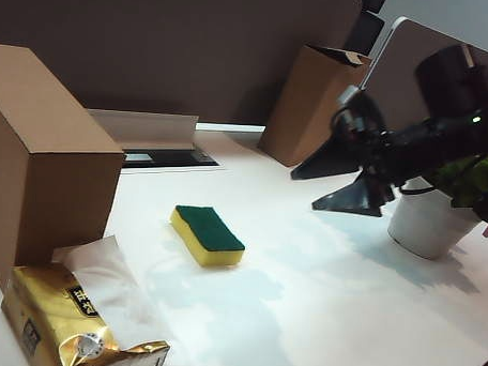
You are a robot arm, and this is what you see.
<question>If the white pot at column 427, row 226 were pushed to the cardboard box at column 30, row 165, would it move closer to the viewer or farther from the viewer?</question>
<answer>closer</answer>
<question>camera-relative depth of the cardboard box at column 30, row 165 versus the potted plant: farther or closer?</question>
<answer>closer</answer>
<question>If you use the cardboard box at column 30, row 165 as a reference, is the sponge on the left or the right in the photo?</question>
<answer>right</answer>
